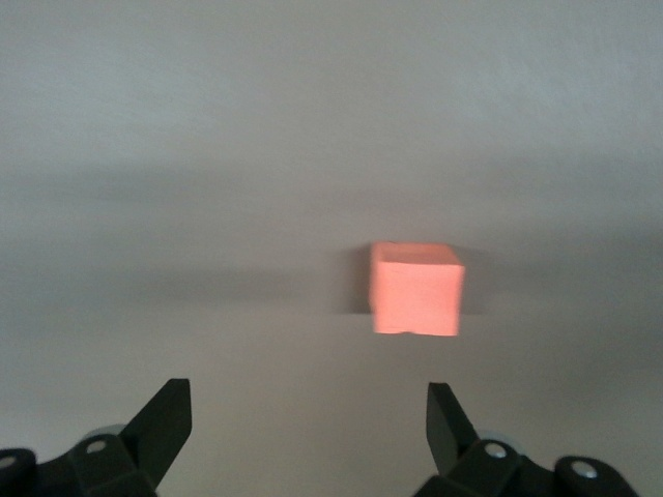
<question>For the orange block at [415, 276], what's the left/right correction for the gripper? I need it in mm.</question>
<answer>Probably 71 mm to the right.</answer>
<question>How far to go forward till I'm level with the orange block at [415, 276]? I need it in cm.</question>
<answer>About 14 cm.</answer>
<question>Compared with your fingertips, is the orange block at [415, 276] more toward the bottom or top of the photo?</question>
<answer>The orange block at [415, 276] is closer to the top edge than the fingertips.</answer>
